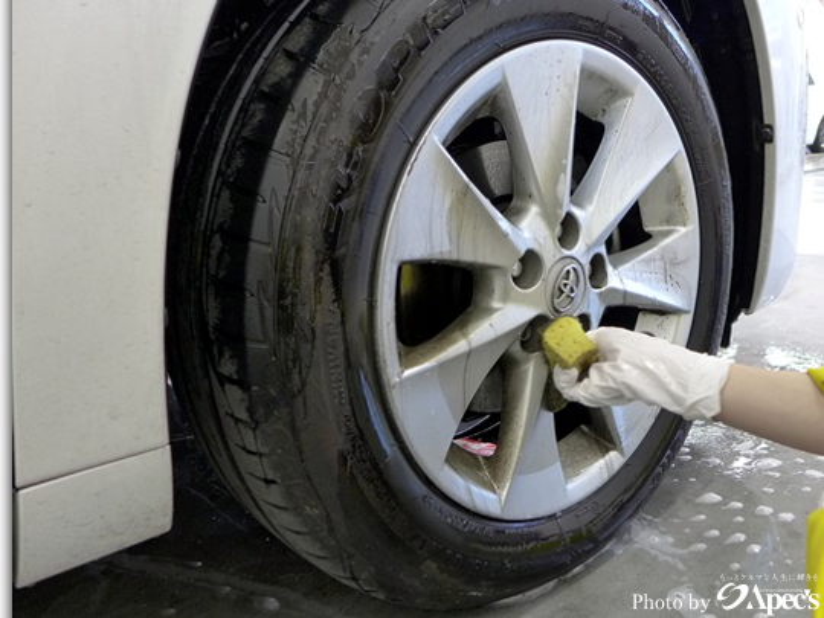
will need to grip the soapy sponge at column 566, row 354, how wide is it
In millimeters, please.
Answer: About 50 millimeters
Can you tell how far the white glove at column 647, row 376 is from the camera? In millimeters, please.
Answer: About 1168 millimeters
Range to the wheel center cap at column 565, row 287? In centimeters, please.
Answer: About 130.0 centimeters
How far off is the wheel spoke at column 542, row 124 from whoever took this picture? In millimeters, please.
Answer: About 1260 millimeters
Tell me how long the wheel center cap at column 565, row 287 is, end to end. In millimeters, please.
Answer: About 56 millimeters
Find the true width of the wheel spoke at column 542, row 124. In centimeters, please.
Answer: About 6.6 centimeters
